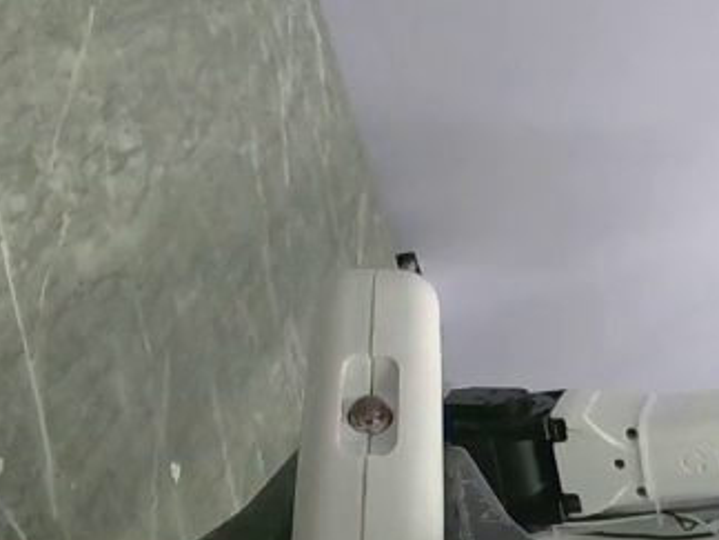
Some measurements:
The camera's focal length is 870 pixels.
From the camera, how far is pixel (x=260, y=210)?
532 millimeters
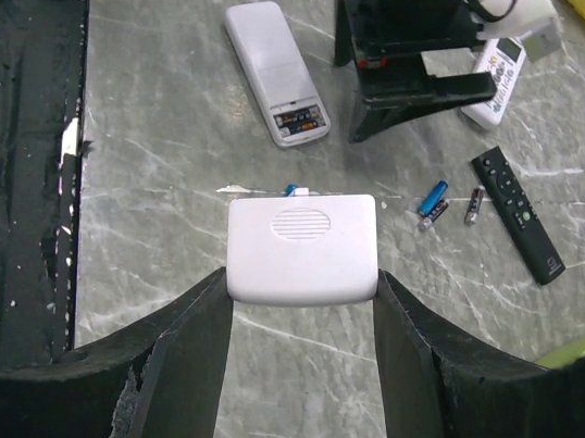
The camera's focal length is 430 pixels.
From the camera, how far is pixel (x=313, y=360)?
347 millimeters
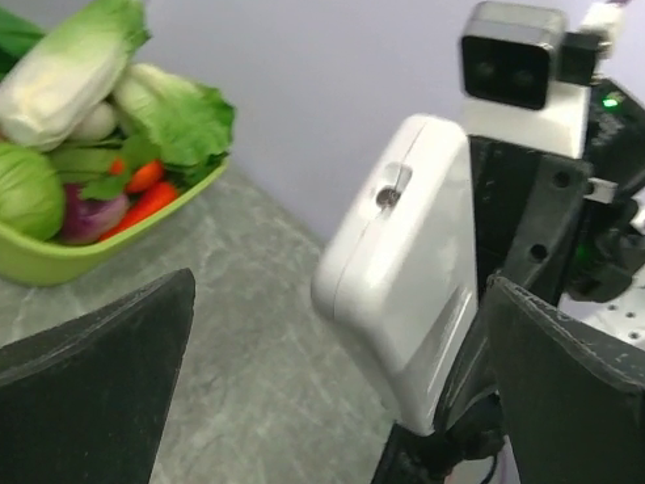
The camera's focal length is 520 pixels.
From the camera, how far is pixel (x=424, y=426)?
183 millimeters
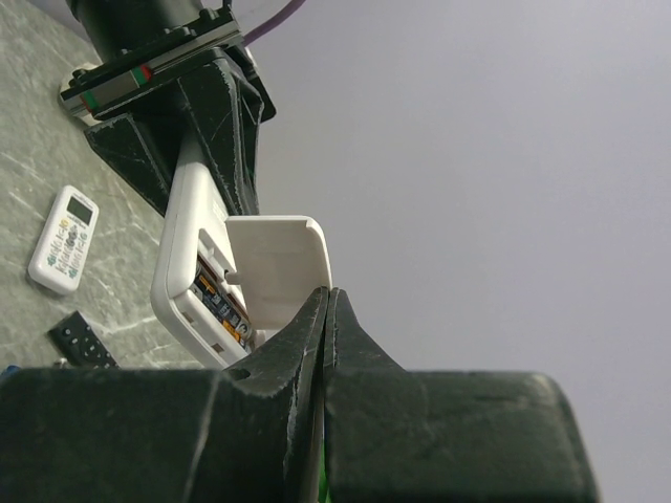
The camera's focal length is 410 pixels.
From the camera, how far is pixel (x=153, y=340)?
543 millimeters
